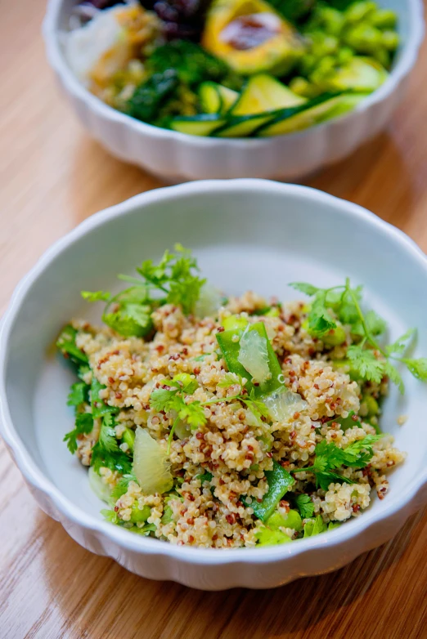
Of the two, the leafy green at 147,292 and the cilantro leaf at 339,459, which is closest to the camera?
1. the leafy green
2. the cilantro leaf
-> 2.
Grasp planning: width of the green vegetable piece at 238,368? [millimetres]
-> 16 mm
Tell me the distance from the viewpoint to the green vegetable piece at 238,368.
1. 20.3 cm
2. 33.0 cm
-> 2.
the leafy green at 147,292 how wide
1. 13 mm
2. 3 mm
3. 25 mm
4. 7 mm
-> 3.
